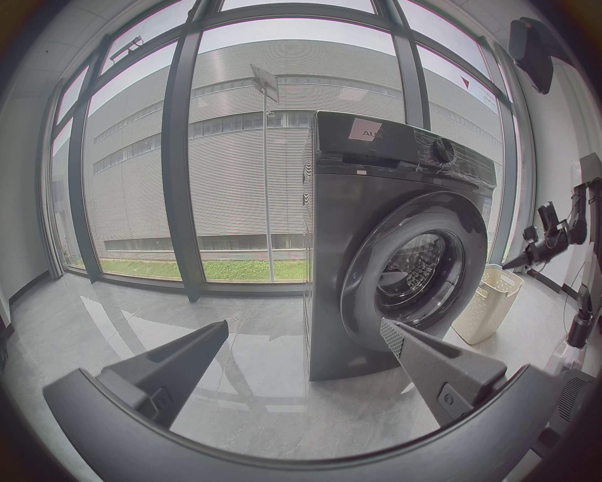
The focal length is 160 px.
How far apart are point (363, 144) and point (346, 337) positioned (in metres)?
0.478

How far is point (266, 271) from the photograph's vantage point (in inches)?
41.67

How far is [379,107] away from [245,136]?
82.9 centimetres

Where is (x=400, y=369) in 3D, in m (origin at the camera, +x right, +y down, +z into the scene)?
(0.426, 0.545, 0.504)

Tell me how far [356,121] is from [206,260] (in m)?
1.130

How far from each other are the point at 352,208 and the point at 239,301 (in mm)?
964

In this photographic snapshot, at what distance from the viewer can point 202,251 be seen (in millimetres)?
1000

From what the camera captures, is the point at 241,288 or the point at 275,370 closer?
the point at 275,370

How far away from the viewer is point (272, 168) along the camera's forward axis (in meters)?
0.863

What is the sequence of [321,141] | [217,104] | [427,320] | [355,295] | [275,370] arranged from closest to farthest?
[321,141] < [355,295] < [427,320] < [275,370] < [217,104]

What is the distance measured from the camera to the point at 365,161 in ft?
0.889

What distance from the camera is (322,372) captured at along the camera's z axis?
475 mm

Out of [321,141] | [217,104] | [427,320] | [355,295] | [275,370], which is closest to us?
[321,141]

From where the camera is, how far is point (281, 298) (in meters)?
1.028

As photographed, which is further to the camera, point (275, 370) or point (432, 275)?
point (275, 370)

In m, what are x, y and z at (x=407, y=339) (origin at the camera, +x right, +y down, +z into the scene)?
(0.054, 0.049, 0.064)

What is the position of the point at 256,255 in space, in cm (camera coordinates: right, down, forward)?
(-27.4, 9.4, 102.2)

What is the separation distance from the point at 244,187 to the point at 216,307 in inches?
29.87

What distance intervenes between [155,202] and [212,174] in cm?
48.8

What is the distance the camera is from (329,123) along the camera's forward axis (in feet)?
0.827

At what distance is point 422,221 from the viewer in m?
0.318

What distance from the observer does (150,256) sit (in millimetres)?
1003

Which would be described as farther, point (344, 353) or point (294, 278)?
point (294, 278)
